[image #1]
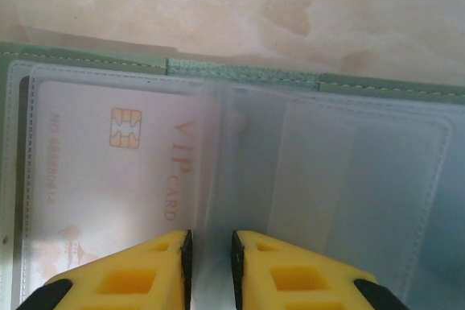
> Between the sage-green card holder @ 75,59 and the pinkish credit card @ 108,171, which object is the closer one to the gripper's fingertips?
The pinkish credit card
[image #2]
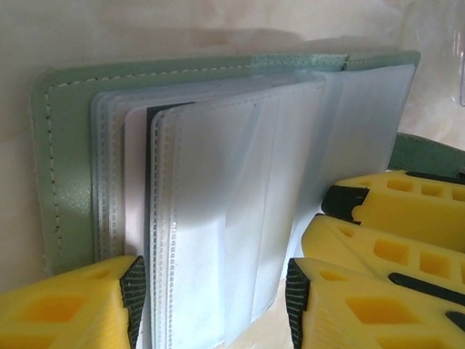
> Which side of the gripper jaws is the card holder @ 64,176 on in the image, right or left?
Left
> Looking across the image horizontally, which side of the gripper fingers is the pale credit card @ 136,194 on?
Left
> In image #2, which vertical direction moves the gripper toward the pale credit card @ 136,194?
Up
